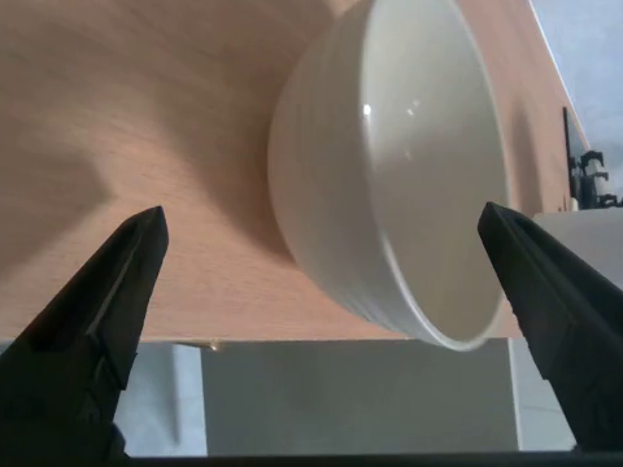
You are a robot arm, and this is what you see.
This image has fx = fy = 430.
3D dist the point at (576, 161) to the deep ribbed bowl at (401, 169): 89.0 centimetres
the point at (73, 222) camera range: 12.5 centimetres
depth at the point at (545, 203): 66.6 centimetres
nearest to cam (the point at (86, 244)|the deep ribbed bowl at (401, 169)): the point at (86, 244)
